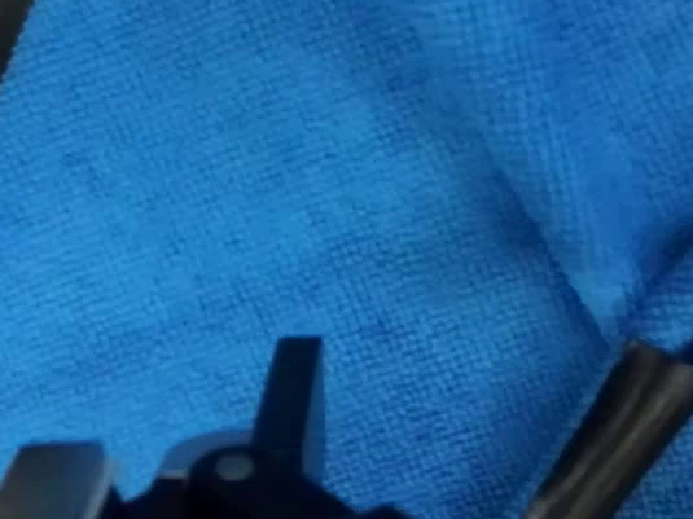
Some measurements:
Is pixel (x=162, y=259) less than 30 cm from the camera?
(a) No (b) Yes
(b)
How much is the distance from pixel (x=372, y=203) to the black tape strip seen at (x=614, y=456)?
(a) 1.7 cm (b) 13.3 cm (c) 6.7 cm (d) 3.3 cm
(c)
What's the depth of the black tape strip seen at (x=614, y=456) in this frame?
(a) 61.8 cm (b) 17.6 cm (c) 33.0 cm
(b)
Could you estimate how far pixel (x=242, y=253) is from the camera?
(a) 10.9 cm (b) 18.8 cm
(b)
